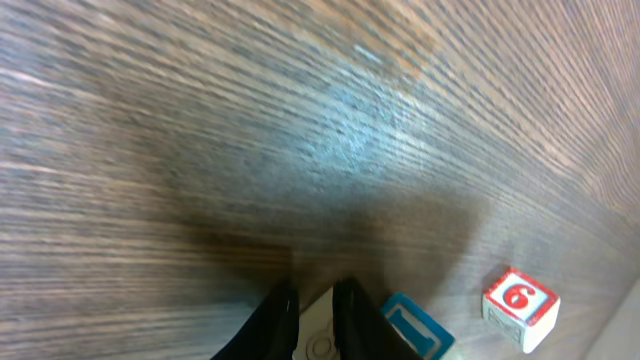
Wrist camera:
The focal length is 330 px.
### Alignment to the white cube @ (521, 304), two components please: lateral and vertical. Reply in plain English.
You'd go 12 cm to the right and 7 cm down.

### How far is the white cube @ (521, 304) in front of your fingers, counting only the direction they point? Reply in plain English.
Close to 6 cm.

